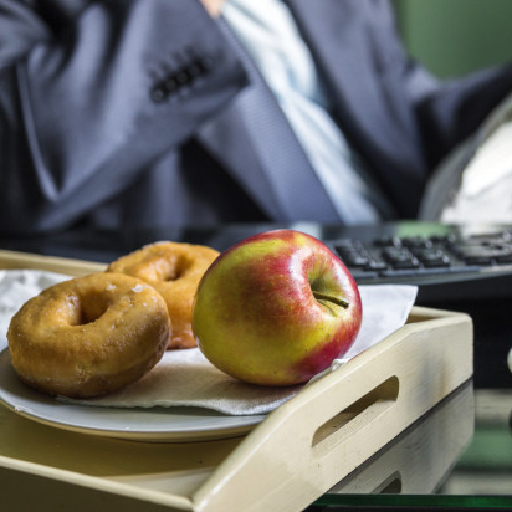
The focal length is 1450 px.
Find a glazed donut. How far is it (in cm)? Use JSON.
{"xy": [88, 334], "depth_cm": 68.7}
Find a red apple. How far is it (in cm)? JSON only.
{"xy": [276, 308], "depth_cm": 68.3}
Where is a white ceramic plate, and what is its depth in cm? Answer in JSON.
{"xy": [112, 416], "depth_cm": 66.8}
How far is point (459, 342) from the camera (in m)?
0.744
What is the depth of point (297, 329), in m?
0.682
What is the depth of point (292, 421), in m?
0.625
